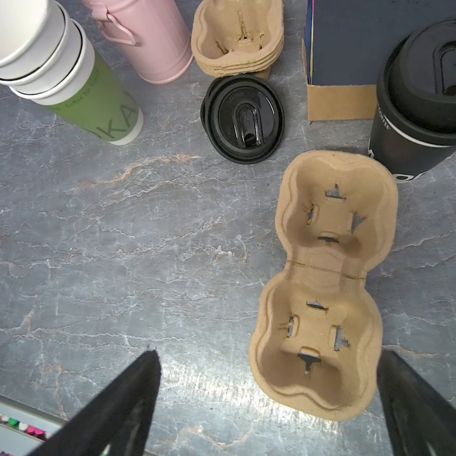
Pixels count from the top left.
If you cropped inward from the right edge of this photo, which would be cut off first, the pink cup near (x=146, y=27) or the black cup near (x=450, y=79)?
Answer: The black cup.
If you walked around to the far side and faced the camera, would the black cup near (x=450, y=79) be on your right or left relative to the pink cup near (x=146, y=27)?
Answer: Left.
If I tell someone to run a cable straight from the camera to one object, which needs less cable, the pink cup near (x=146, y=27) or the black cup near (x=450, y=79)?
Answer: The black cup.
